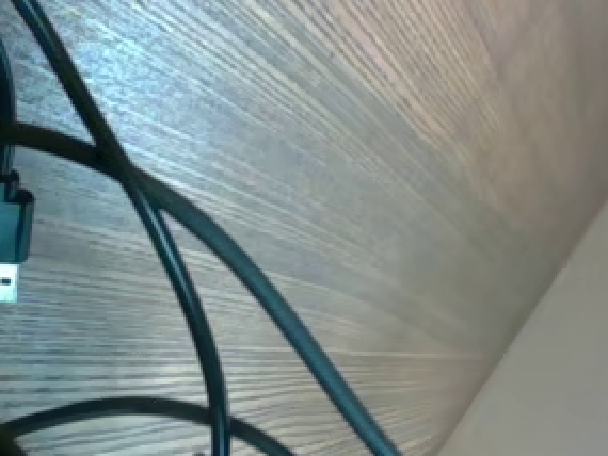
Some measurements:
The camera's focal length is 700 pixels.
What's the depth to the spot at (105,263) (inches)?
7.8
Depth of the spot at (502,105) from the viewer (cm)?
41.3
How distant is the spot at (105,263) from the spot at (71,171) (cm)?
3.8
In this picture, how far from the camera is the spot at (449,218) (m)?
0.442
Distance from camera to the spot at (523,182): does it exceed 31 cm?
Yep.
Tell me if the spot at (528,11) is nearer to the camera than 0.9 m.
Yep.
